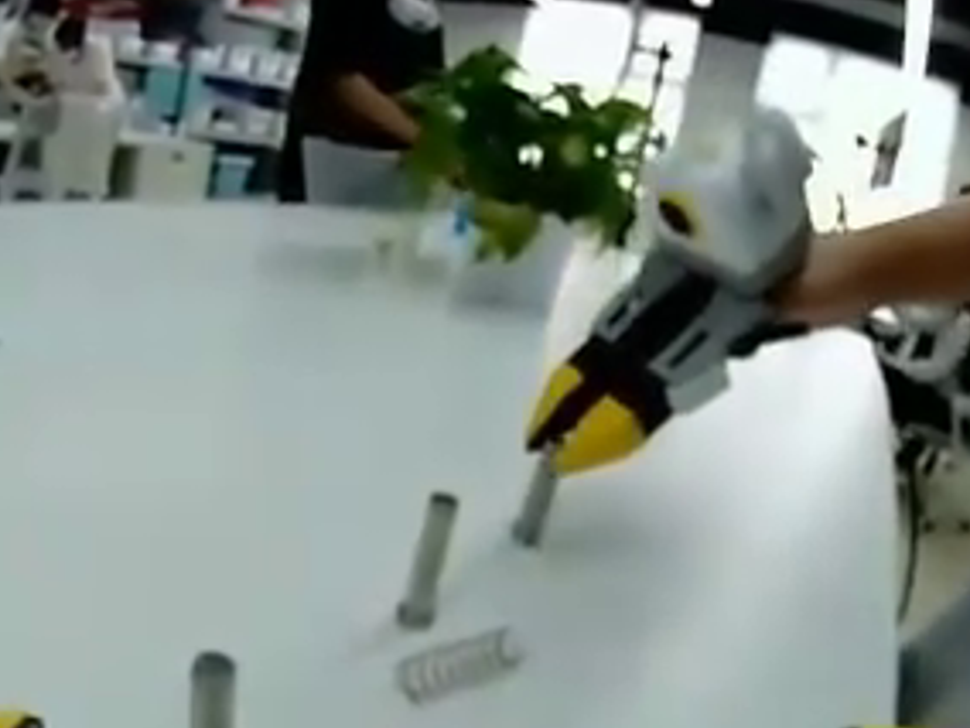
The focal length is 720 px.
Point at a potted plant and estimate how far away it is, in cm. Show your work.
Position in the image: (541, 162)
Opposite edges: (414, 144), (627, 229)
Apparent size = √((627 − 414)² + (229 − 144)²) = 229 px
Real size ≈ 29.5 cm
Depth = focal length × real size ÷ apparent size = 720 × 29.5 ÷ 229 = 92.8 cm
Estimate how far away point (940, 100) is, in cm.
345.8
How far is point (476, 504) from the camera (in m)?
0.406
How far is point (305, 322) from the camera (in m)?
0.669
